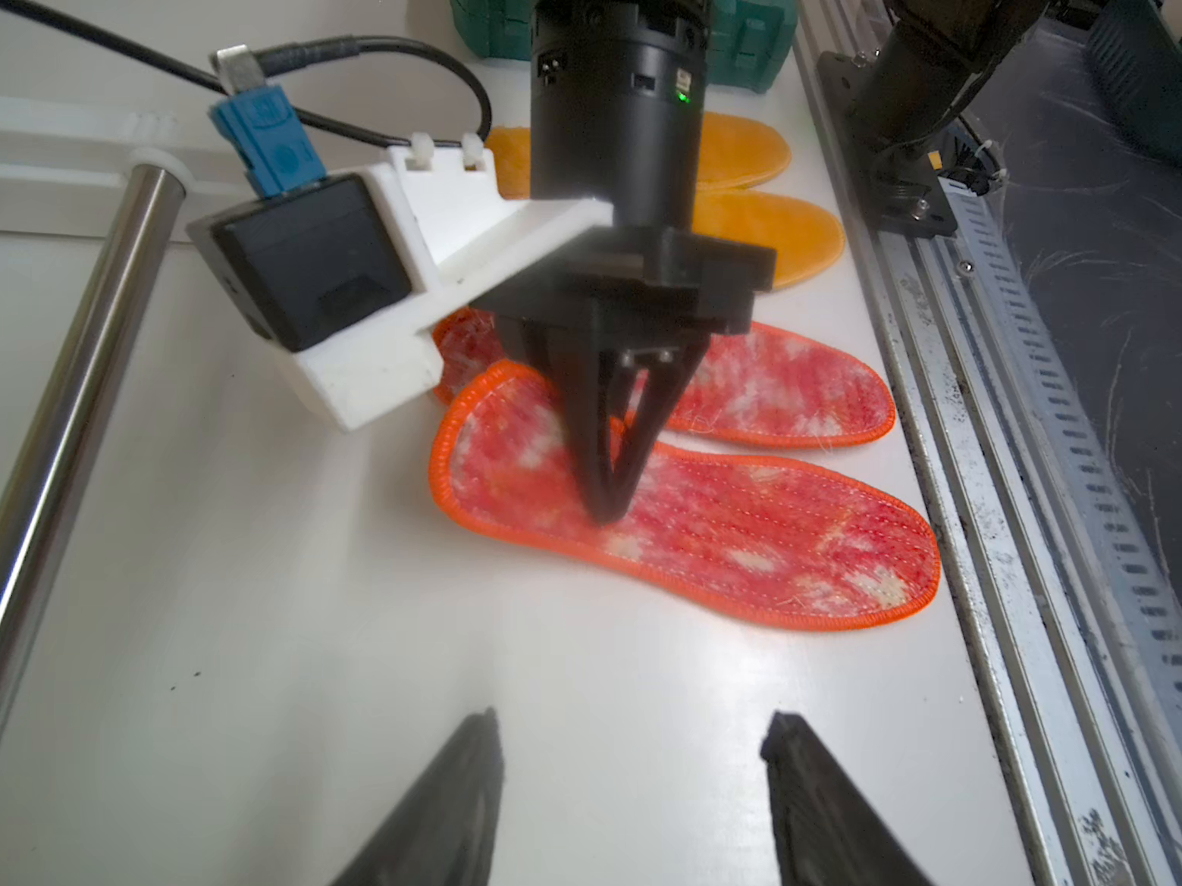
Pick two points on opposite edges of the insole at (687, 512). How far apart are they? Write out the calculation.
Real span ≈ 6.3 cm
Opposite edges: (662, 586), (707, 454)
Span in pixels = √((707 - 662)² + (586 - 454)²) = 139 px
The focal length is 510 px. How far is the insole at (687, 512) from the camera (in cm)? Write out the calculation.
Depth = focal length · real span / span in pixels = 510 · 6.3 / 139 = 23.1 cm
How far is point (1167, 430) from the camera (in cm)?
32.5
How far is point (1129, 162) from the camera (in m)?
0.487
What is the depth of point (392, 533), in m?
0.200
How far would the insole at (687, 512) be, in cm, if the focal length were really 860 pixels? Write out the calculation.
Depth = focal length · real span / span in pixels = 860 · 6.3 / 139 = 39.0 cm
